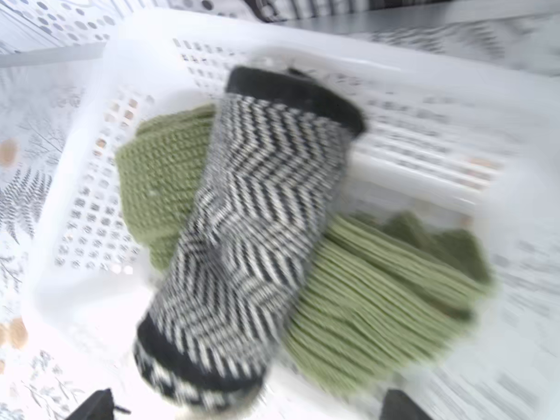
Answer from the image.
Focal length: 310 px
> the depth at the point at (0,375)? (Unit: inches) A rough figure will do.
14in
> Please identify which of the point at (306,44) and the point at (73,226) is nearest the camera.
The point at (306,44)
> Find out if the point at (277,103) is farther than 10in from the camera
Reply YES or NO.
NO
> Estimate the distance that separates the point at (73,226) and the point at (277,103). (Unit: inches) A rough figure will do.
8in
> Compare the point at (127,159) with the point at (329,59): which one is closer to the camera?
The point at (329,59)
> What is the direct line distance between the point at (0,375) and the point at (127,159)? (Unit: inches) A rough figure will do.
14in
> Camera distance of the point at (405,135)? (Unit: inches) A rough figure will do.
9in
